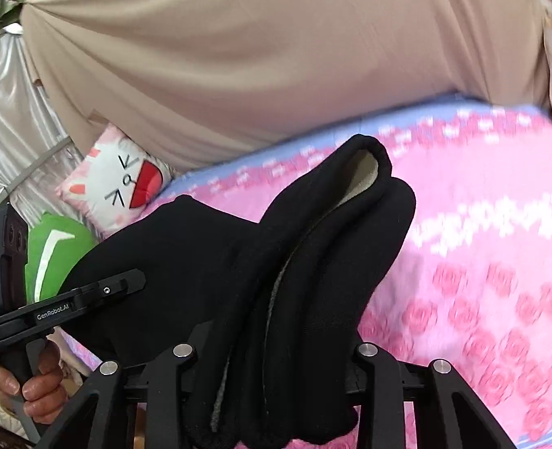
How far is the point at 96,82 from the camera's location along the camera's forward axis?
1.900ft

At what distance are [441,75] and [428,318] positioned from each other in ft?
1.665

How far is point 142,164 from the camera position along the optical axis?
810 millimetres

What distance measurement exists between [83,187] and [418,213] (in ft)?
3.199

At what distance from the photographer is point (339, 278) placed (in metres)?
0.089

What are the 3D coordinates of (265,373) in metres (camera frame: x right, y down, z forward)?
(-0.003, 0.046, 0.069)

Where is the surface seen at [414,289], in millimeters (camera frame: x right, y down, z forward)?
(132, 60, 209)

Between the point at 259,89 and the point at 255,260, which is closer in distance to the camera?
the point at 255,260

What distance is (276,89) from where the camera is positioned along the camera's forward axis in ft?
1.616

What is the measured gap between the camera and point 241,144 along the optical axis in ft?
2.306

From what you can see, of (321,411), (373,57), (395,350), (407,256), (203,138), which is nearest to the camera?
(321,411)

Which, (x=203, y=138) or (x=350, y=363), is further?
(x=203, y=138)

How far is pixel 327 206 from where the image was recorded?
0.349 feet

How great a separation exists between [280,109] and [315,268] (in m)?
0.534

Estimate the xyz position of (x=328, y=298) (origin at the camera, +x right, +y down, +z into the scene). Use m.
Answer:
(0.018, 0.026, 0.085)

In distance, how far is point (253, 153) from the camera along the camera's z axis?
28.60 inches

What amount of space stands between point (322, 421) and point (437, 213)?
283mm

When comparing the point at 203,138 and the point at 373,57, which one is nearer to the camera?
the point at 373,57

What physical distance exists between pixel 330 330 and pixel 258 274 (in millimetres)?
32

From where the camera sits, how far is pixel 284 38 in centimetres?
39.9

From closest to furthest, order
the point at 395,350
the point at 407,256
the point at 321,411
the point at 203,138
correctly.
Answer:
the point at 321,411, the point at 395,350, the point at 407,256, the point at 203,138

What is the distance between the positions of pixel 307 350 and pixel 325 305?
17 mm

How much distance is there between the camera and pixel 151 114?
65.7 centimetres
